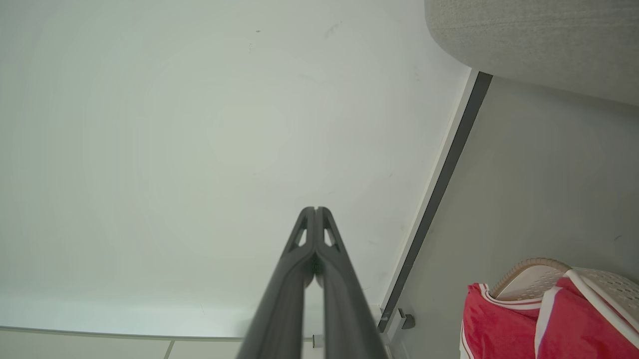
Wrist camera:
Determine whether the spot at pixel (x=548, y=79) or the spot at pixel (x=94, y=334) is closer to the camera.
spot at pixel (x=548, y=79)

How far is the spot at pixel (x=413, y=248) away from the spot at pixel (x=164, y=344) in centimetres? A rough figure will do.
102

Estimate depth: the spot at pixel (x=413, y=248). [centimetres] A rough figure will do.
91

the depth at the spot at pixel (x=381, y=227) in centimetres? A rough figure will do.
86

Check which of the spot at pixel (x=562, y=315) and the spot at pixel (x=164, y=344) is farther from the camera.
spot at pixel (x=164, y=344)

Give the 3D distance separating the spot at pixel (x=548, y=79) and the spot at pixel (x=562, y=315). [centimetres] A rough figure will do.
32

